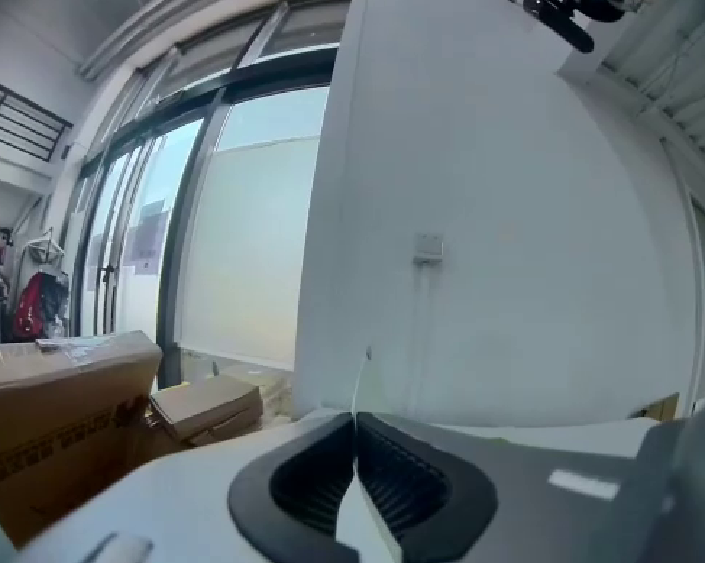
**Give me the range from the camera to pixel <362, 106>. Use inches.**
29.3 in

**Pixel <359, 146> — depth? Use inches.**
28.2 in

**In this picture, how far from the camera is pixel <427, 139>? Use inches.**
27.2 in

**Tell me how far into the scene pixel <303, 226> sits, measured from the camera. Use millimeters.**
1050 mm

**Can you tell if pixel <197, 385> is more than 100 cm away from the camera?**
no

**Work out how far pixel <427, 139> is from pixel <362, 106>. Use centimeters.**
29.2 cm

